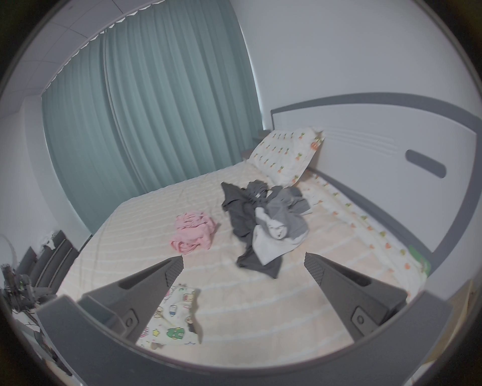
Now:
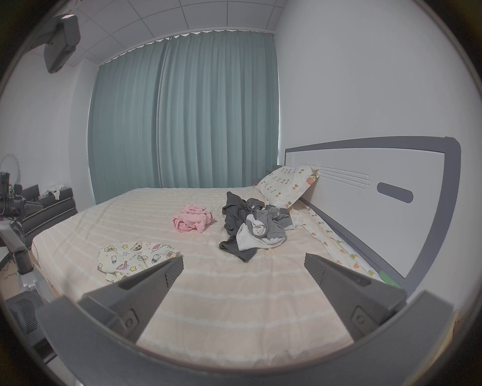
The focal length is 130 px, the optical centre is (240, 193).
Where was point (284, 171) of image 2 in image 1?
[277, 137]
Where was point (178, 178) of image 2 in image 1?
[161, 175]
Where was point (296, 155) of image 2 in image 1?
[287, 115]
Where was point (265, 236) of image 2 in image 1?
[287, 236]
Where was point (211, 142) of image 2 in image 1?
[183, 125]
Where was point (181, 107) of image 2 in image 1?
[137, 97]
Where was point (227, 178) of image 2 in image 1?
[213, 157]
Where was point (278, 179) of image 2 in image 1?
[273, 148]
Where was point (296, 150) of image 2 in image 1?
[285, 110]
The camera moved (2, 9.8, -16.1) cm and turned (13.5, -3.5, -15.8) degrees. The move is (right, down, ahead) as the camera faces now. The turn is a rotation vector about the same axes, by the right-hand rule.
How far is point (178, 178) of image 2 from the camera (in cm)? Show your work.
Same point in image 1: (161, 175)
Lens distortion: too large to triangulate
Depth ~ 173.8 cm
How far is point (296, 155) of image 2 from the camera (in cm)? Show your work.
Same point in image 1: (287, 115)
Lens distortion: too large to triangulate
Depth ~ 114.5 cm
